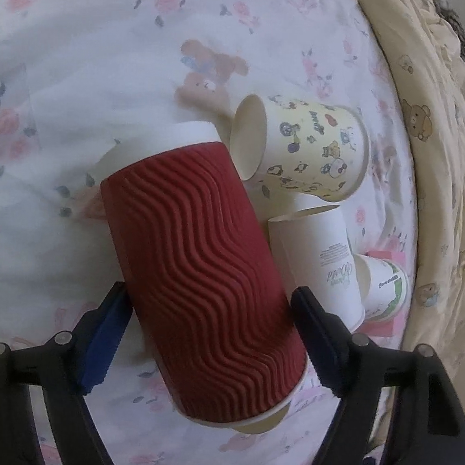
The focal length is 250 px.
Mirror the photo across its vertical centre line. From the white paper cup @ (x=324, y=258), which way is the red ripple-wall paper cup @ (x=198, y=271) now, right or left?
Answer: Right
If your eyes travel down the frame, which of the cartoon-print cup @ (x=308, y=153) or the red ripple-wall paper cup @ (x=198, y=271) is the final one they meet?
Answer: The red ripple-wall paper cup
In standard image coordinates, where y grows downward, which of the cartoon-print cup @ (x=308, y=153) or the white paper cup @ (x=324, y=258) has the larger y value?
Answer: The white paper cup
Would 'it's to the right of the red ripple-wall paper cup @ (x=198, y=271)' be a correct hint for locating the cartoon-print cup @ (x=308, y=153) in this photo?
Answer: Yes
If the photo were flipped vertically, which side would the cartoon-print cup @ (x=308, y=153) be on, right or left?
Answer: Right
